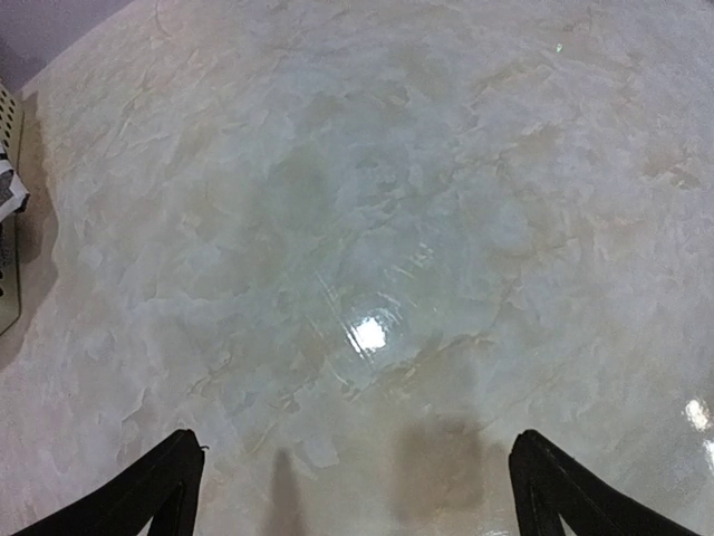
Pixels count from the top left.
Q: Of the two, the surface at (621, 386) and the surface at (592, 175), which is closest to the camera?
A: The surface at (621, 386).
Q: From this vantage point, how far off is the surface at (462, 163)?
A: Roughly 194 mm.
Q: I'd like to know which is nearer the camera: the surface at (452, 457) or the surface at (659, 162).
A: The surface at (452, 457).
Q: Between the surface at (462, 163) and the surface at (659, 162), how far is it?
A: Roughly 135 mm.
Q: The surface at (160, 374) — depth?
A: Roughly 174 mm.
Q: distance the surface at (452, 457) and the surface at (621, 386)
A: Roughly 89 mm.
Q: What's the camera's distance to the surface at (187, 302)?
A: Roughly 186 mm.
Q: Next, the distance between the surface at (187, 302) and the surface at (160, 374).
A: Roughly 42 mm.
